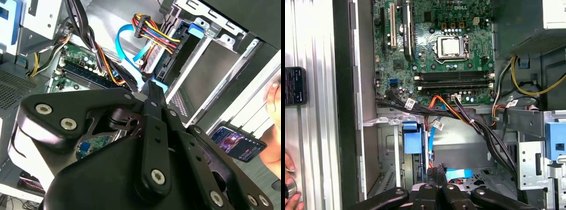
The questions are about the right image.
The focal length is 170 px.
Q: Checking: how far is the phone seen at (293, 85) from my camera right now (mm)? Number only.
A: 355
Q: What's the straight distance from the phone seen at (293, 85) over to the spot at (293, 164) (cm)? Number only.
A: 17
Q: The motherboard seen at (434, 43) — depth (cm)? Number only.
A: 36
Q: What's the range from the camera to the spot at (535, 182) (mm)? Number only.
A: 216
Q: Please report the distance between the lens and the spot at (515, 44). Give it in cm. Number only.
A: 29
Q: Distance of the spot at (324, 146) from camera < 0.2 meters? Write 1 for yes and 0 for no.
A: 0
